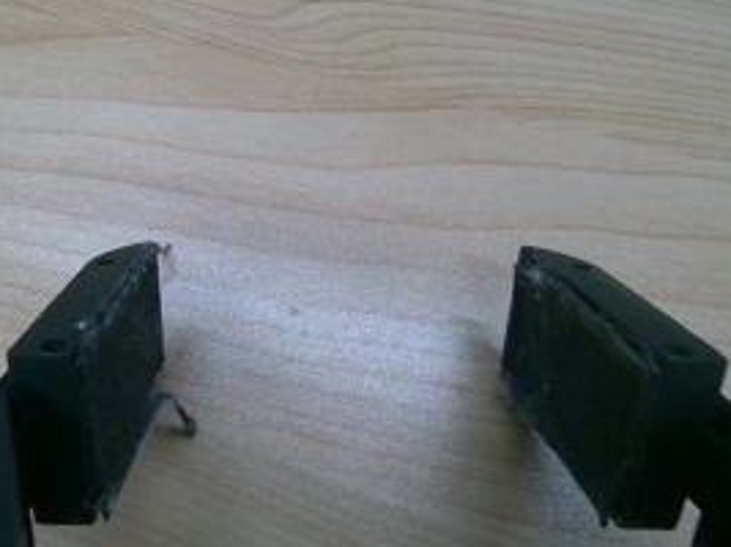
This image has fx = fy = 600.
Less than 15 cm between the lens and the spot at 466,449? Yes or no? yes
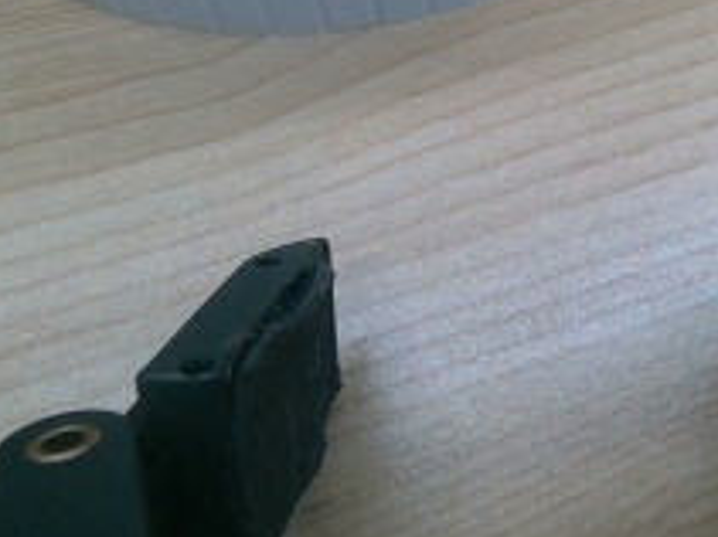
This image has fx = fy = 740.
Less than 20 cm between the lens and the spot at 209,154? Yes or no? yes
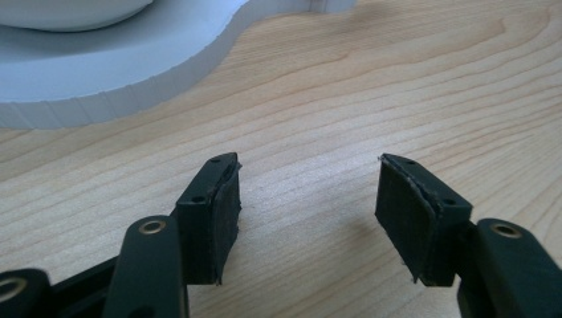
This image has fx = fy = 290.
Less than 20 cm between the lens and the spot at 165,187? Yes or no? yes
